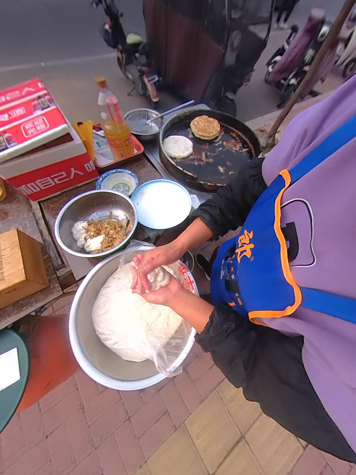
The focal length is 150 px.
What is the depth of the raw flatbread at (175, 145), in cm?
81.5
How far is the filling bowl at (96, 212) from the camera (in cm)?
55.8
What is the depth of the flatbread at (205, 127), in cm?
87.9
